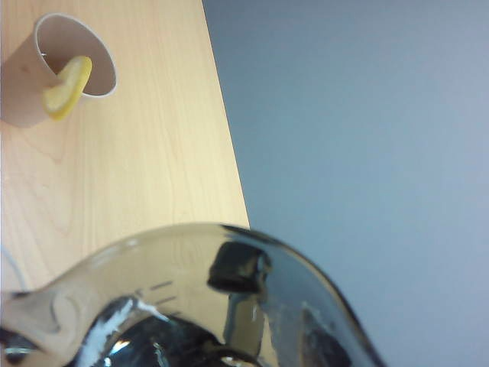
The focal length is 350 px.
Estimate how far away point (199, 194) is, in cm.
54.7
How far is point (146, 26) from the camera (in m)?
0.558
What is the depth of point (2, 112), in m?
0.303
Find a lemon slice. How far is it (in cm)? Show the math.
Location: (59, 99)
Endpoints: (47, 112), (91, 60)
Size in the image = sqrt((91 - 47)^2 + (112 - 60)^2) = 68 px
Actual size: about 5.1 cm
Depth = focal length * actual size / size in the image = 350 * 5.1 / 68 = 26.2 cm
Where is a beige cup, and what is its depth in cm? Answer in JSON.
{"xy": [59, 37], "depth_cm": 30.1}
